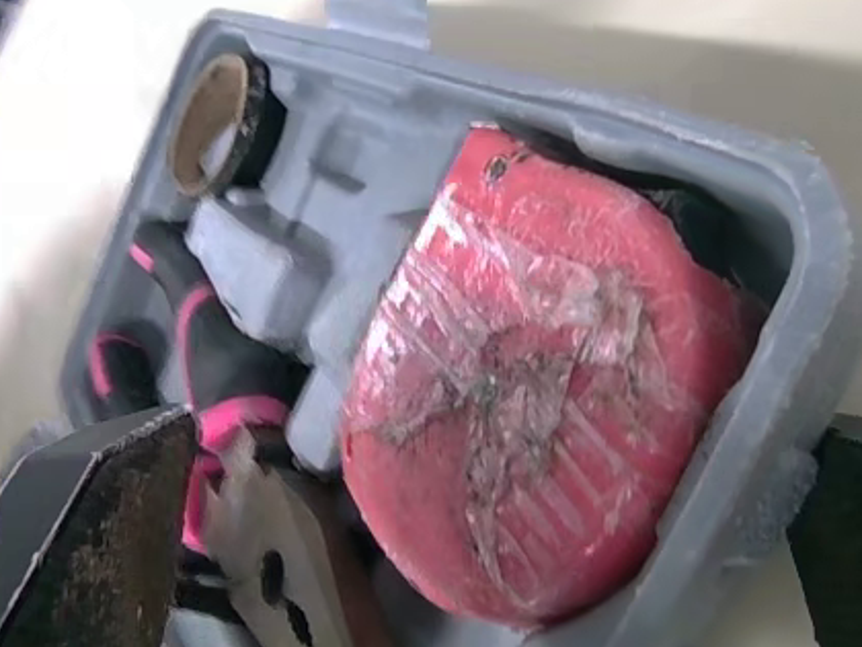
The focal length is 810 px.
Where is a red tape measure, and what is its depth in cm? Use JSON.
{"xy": [538, 422], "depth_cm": 9.6}
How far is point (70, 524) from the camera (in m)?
0.065
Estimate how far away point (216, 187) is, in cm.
18.6
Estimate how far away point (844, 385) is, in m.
0.080
